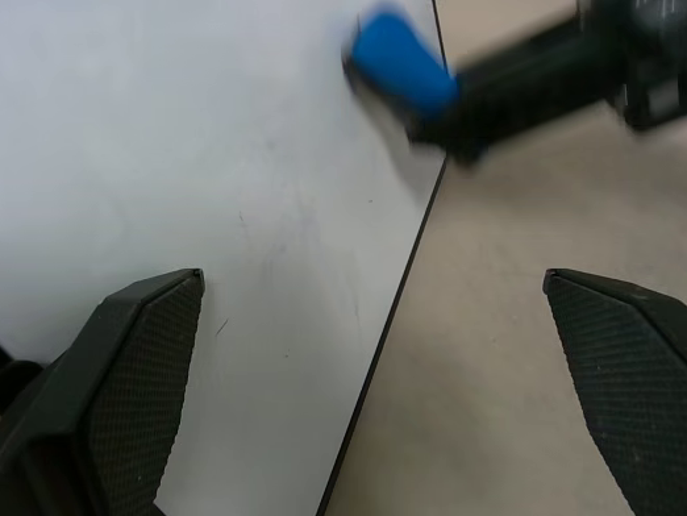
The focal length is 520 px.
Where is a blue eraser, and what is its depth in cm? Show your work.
Pixel: (400, 65)
Endpoints: (362, 21), (440, 112)
Apparent span = √((440 - 362)² + (112 - 21)²) = 120 px
Real span ≈ 3.9 cm
Depth = focal length · real span / apparent span = 520 · 3.9 / 120 = 16.9 cm
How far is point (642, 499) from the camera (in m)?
0.07
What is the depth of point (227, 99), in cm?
11.5
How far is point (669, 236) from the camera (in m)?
0.26
